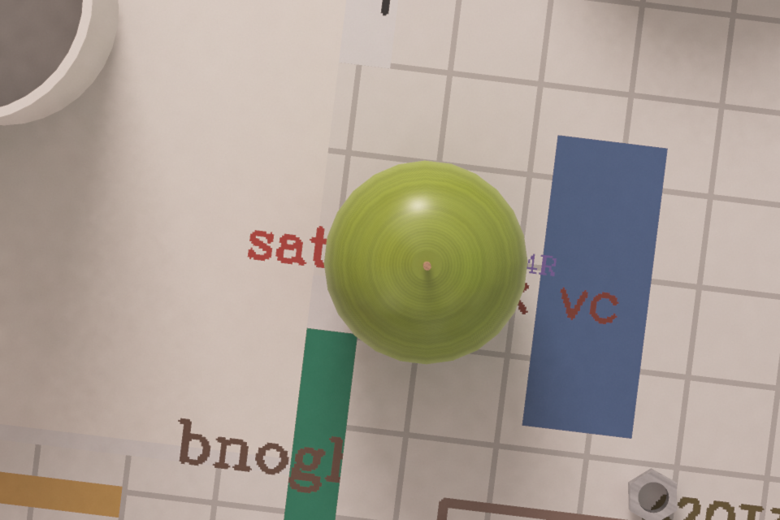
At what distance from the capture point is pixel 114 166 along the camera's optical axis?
108.1cm

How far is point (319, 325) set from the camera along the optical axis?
108.3cm

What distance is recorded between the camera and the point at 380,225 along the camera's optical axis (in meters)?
1.024

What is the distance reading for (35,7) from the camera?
107.5cm

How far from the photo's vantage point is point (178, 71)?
108.0 centimetres

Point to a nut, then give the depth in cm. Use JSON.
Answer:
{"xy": [642, 482], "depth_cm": 107.6}

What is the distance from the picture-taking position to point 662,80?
108.0 cm

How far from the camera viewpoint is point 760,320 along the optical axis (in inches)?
42.64

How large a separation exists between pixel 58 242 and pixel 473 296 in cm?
15.4

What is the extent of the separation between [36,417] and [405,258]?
0.152 meters

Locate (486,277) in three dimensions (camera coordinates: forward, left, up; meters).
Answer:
(1.025, -0.031, -0.006)

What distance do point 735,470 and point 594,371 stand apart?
6.0 centimetres

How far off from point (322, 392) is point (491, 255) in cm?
9.4

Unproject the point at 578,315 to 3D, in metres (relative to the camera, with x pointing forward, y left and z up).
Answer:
(1.083, -0.065, -0.019)

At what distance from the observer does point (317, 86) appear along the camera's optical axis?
42.53 inches
